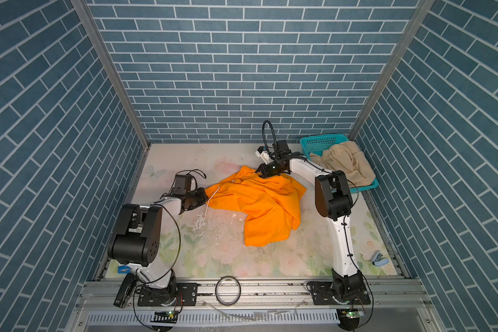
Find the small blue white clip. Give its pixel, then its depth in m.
(379, 260), 0.809 m
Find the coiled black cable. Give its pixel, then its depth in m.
(219, 300), 0.733 m
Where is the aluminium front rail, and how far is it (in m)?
(253, 306), 0.734 m
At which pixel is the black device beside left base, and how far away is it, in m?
(121, 299), 0.713 m
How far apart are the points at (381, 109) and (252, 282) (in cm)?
95.9
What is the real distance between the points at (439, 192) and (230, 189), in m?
0.747
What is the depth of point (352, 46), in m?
0.872
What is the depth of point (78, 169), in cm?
74.7
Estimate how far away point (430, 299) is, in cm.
74.2
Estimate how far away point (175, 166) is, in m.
1.136
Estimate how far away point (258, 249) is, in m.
0.860
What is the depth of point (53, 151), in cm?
64.9
